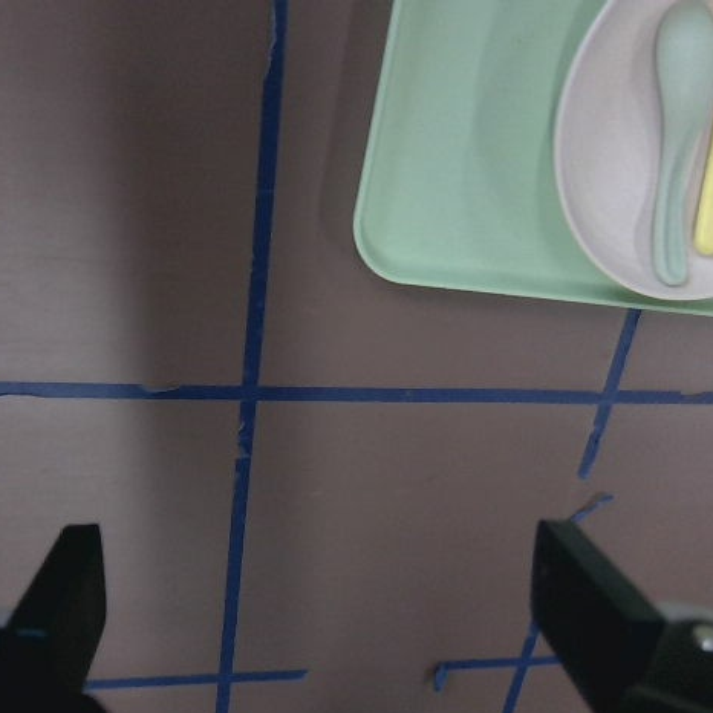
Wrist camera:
How far sideways must you move the gripper to be aligned with the plate near <608, 121>?
(A) right: 17.2 cm (B) left: 17.2 cm

(A) right: 17.2 cm

In the gripper's frame of reference, is the plate near <608, 121> up or down from the jaws' axis, and how much?
(A) up: 12.1 cm (B) down: 12.1 cm

(A) up: 12.1 cm

Guess how far the plate near <608, 121> is from the lens.
(A) 27.0 cm (B) 18.5 cm (C) 57.6 cm (D) 39.4 cm

(D) 39.4 cm

